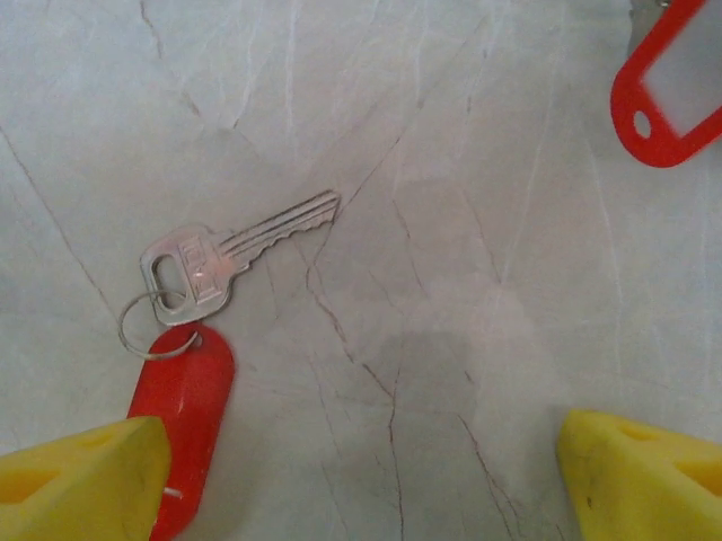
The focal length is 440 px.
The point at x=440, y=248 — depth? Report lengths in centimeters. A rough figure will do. 10 cm.
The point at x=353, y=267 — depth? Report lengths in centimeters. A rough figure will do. 10 cm.
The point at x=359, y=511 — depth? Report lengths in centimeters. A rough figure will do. 9 cm.
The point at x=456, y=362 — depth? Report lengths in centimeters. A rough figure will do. 10 cm.
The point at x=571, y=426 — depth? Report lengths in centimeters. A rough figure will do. 9 cm.
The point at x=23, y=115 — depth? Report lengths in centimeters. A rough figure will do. 12 cm.
